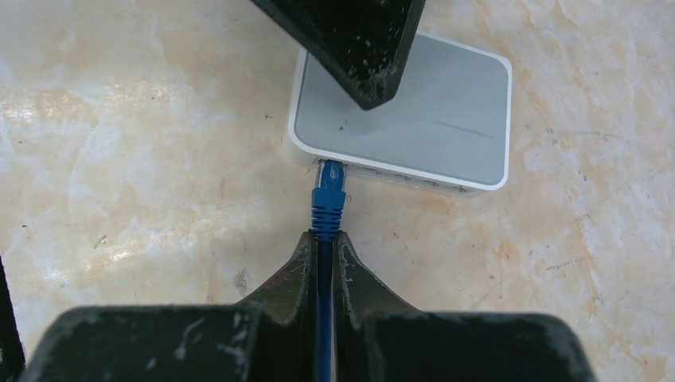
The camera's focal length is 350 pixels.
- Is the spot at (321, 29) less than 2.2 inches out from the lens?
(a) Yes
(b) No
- (b) No
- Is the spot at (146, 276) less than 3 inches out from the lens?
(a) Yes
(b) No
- (b) No
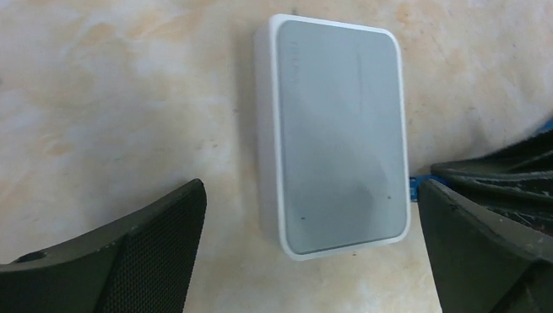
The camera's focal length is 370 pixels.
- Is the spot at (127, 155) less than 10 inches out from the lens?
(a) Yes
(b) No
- (a) Yes
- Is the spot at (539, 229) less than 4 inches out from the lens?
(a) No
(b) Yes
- (a) No
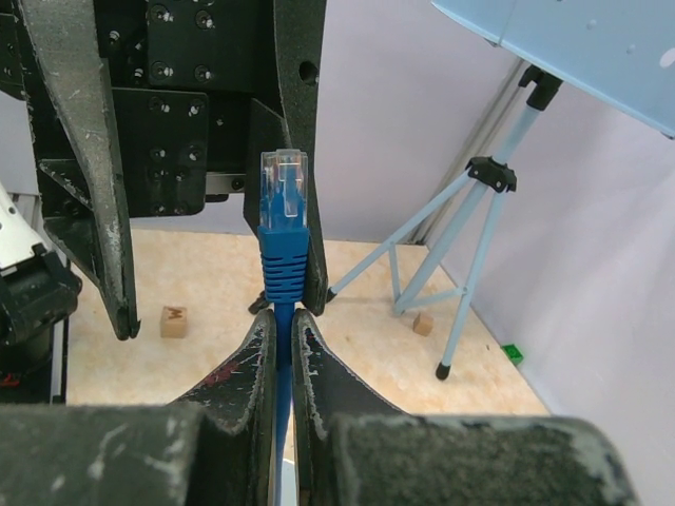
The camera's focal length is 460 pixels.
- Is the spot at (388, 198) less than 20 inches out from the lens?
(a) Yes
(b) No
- (b) No
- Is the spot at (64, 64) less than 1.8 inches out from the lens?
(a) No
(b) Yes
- (a) No
